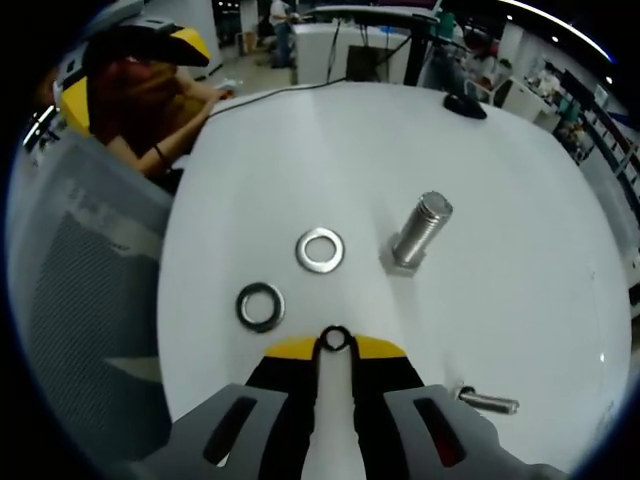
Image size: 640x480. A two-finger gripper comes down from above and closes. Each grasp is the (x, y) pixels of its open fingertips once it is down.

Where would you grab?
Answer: [[406, 203], [422, 271]]

